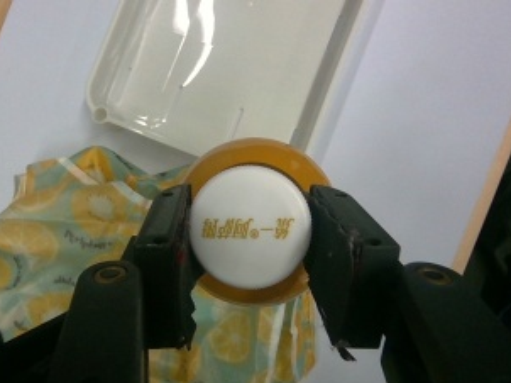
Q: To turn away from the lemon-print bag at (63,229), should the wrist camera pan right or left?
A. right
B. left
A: A
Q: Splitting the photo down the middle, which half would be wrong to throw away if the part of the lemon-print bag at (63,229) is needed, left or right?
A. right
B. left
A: B
